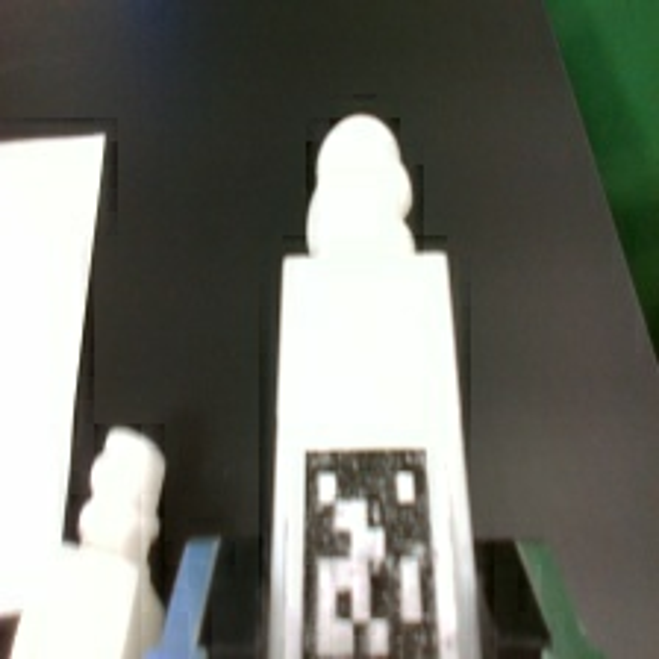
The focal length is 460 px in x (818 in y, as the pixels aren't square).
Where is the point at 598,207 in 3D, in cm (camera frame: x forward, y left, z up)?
(22.8, -12.9, 3.2)

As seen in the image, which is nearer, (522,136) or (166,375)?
(166,375)

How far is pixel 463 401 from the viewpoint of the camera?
7.50 inches

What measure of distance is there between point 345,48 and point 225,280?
0.347ft

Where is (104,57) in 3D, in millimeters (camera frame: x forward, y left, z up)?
(242, 119, 78)

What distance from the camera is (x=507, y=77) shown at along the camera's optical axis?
254mm

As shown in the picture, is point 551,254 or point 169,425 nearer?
point 169,425

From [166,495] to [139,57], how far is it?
14.0cm

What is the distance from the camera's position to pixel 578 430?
0.622 ft

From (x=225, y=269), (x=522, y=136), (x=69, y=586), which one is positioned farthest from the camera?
(x=522, y=136)

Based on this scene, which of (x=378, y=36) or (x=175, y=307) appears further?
(x=378, y=36)

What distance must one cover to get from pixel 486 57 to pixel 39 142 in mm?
230

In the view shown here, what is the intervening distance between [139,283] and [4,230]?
0.063m

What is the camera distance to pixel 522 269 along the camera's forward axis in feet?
0.700

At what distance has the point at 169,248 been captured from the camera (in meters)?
0.206

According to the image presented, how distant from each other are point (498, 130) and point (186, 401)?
170 millimetres

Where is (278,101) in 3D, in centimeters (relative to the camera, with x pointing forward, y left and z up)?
(23.9, 2.9, 6.4)

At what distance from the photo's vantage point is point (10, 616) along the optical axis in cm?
15.4

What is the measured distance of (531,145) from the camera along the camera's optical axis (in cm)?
23.8

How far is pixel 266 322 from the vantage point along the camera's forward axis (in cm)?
19.7

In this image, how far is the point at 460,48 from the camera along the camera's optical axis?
26.0 cm

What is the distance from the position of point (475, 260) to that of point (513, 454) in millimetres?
54

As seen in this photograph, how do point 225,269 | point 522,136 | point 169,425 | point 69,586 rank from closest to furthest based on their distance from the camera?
point 69,586 < point 169,425 < point 225,269 < point 522,136
